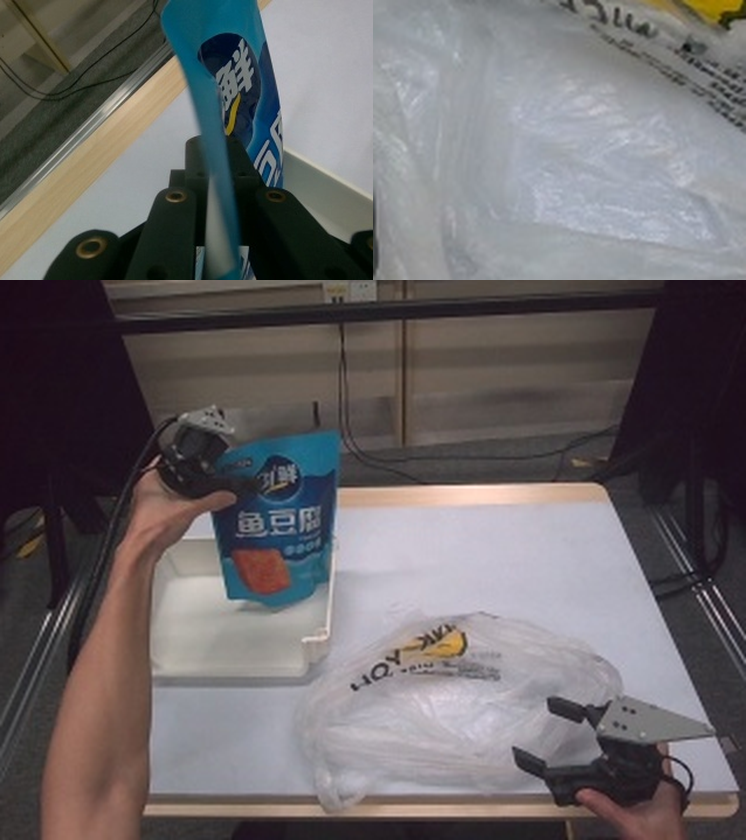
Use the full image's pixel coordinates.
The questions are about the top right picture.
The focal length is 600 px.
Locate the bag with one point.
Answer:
(626,84)

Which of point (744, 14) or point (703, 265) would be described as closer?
point (703, 265)

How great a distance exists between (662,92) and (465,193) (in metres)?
0.08

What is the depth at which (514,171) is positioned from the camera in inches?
8.51

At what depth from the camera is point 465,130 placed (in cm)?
23.0

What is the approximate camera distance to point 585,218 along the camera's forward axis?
0.655ft

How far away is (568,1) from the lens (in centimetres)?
25.8

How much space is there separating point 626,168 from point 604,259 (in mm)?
36

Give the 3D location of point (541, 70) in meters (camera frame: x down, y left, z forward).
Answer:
(-0.028, 0.007, 0.242)

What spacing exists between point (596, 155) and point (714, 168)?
0.04 meters

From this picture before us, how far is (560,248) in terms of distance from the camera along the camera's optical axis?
0.19m

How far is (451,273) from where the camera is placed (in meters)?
0.19

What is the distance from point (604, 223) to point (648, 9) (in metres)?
0.10

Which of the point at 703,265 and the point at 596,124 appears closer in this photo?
the point at 703,265

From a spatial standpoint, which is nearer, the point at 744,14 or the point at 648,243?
the point at 648,243

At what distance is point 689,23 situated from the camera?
0.782 ft

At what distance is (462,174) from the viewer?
218mm

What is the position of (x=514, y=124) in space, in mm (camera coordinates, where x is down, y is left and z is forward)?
(-6, 18, 230)
